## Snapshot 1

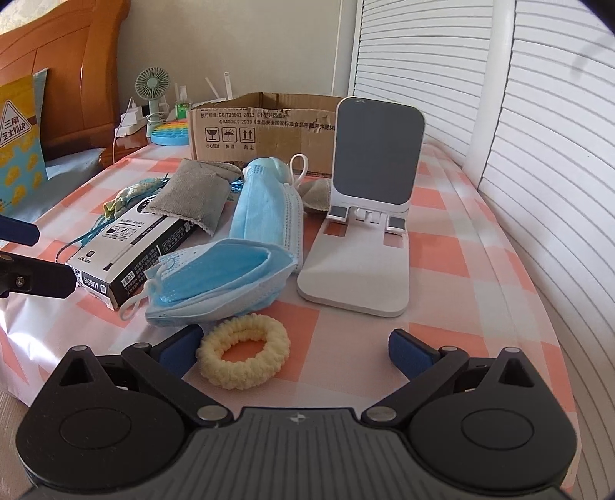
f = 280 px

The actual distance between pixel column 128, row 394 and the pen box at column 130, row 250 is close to 15 cm.
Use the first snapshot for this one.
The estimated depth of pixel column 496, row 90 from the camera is 30 cm.
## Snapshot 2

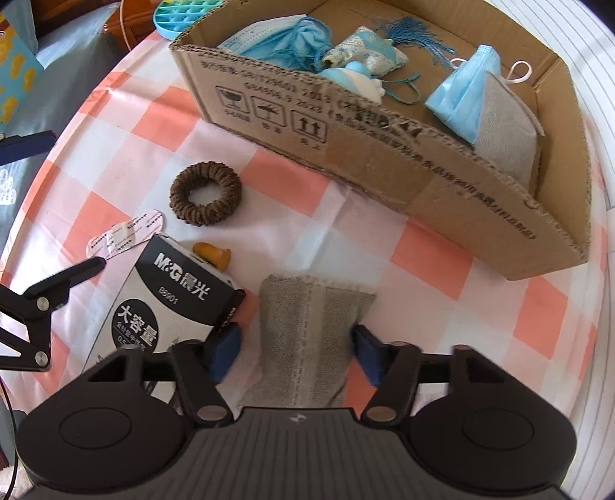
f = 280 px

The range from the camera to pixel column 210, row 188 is 18 cm.
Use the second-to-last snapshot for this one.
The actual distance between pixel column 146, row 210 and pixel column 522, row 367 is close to 26 cm.
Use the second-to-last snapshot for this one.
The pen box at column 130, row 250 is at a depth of 18 cm.
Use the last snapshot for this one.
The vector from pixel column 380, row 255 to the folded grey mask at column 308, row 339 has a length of 8 cm.
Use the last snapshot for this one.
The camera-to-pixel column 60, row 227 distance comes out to 18 cm.
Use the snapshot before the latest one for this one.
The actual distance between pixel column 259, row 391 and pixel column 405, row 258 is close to 14 cm.
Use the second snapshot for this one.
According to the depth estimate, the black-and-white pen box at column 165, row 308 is 15 cm from the camera.
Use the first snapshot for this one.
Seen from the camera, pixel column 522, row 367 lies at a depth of 6 cm.
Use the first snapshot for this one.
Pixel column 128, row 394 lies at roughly 6 cm from the camera.
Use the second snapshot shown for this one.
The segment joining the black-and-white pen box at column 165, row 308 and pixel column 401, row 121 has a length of 15 cm.
